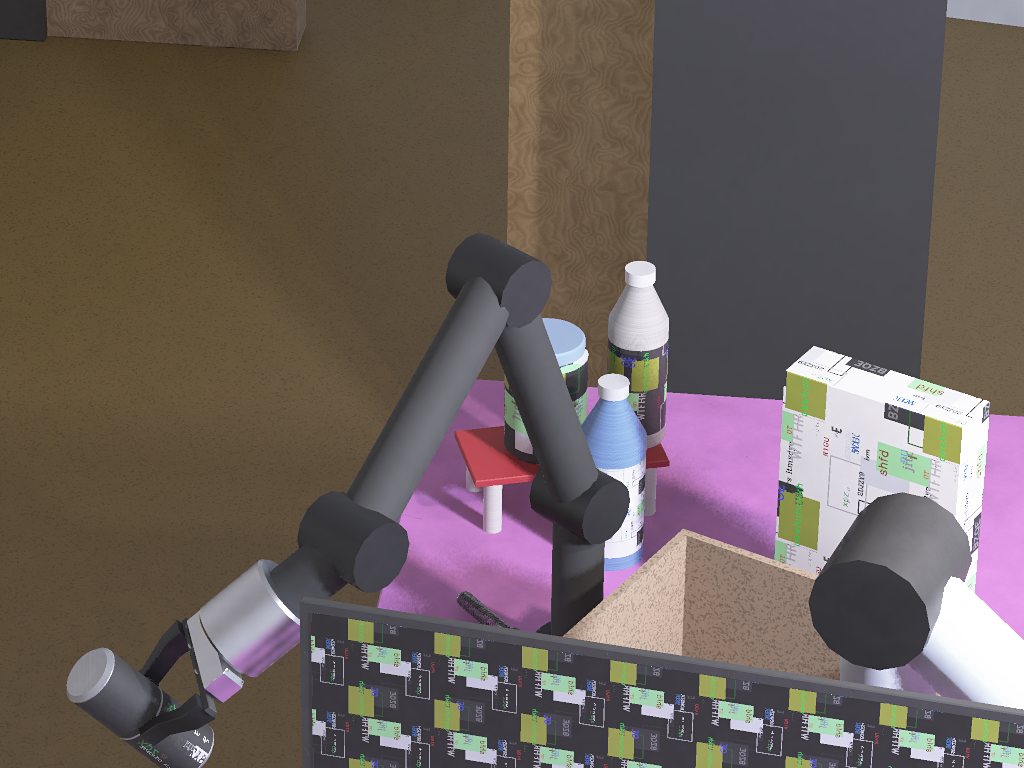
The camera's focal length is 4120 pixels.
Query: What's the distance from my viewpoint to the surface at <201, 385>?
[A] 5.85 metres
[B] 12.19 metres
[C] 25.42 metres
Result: A
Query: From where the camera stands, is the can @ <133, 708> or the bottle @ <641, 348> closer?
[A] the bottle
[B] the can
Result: B
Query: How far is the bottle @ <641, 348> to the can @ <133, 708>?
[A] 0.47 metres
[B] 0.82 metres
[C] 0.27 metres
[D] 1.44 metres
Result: B
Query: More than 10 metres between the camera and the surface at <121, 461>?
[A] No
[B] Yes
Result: A
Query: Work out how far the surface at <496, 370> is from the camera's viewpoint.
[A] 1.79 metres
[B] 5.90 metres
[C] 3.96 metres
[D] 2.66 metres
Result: B
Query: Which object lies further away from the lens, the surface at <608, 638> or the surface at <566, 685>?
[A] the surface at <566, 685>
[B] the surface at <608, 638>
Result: B
